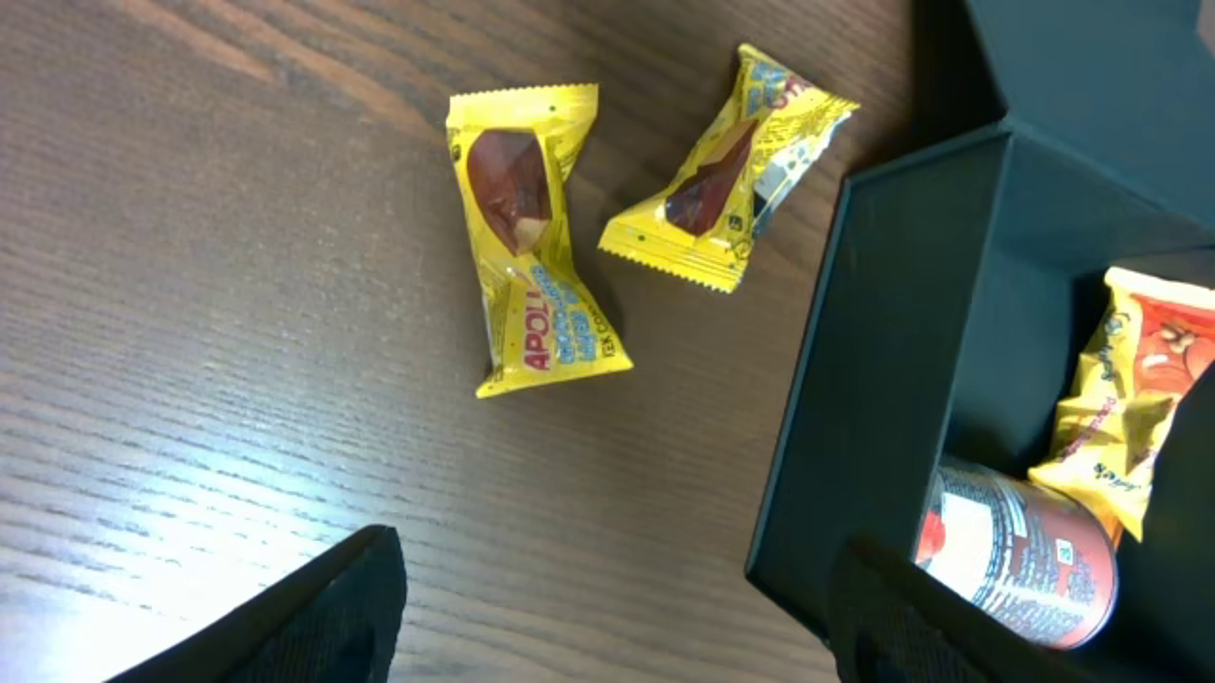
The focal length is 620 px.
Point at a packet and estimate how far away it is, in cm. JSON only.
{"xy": [517, 129], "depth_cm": 20.7}
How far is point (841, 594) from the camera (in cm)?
9.3
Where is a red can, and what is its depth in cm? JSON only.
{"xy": [1014, 543], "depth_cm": 21.6}
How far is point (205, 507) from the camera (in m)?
0.202
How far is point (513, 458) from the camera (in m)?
0.233
